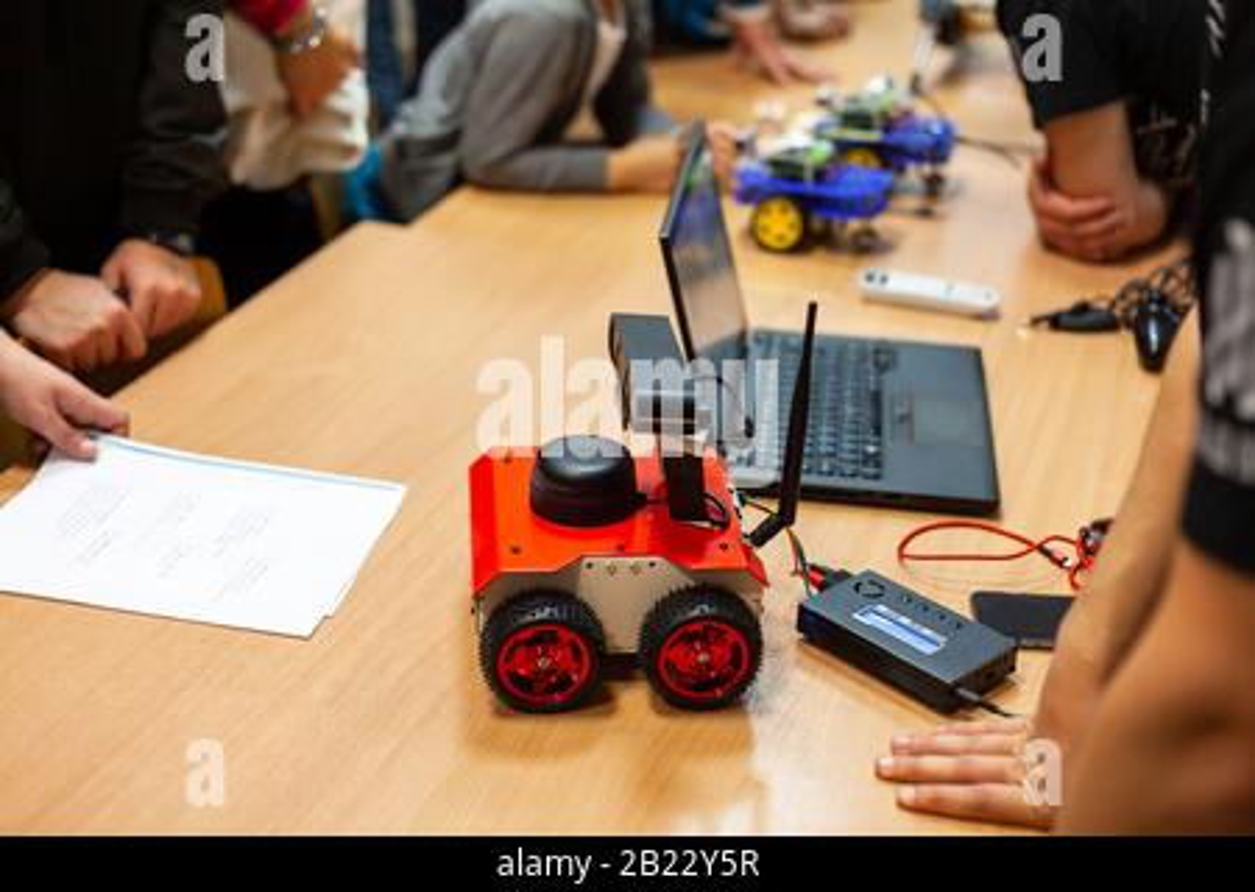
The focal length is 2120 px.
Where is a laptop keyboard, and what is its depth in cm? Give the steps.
Location: (832, 408)
Edges: (824, 344), (840, 475)
Span in pixels = √((840 − 824)² + (475 − 344)²) = 132 px
Physical span ≈ 12.8 cm
Depth = focal length × physical span ÷ span in pixels = 2120 × 12.8 ÷ 132 = 205.6 cm
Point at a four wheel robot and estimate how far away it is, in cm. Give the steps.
Location: (626, 547)
Edges: (539, 712), (812, 305)
Span in pixels = √((812 − 539)² + (712 − 305)²) = 490 px
Physical span ≈ 38.2 cm
Depth = focal length × physical span ÷ span in pixels = 2120 × 38.2 ÷ 490 = 165.3 cm
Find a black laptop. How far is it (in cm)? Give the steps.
Location: (854, 383)
Edges: (662, 246), (994, 511)
Span in pixels = √((994 − 662)² + (511 − 246)²) = 425 px
Physical span ≈ 40.7 cm
Depth = focal length × physical span ÷ span in pixels = 2120 × 40.7 ÷ 425 = 203.0 cm
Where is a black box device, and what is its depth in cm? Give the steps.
Location: (907, 639)
Edges: (804, 603), (1005, 675)
Span in pixels = √((1005 − 804)² + (675 − 603)²) = 214 px
Physical span ≈ 17.3 cm
Depth = focal length × physical span ÷ span in pixels = 2120 × 17.3 ÷ 214 = 171.4 cm
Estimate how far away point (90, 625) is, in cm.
174.6
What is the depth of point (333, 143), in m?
2.593
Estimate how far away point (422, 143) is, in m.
2.674
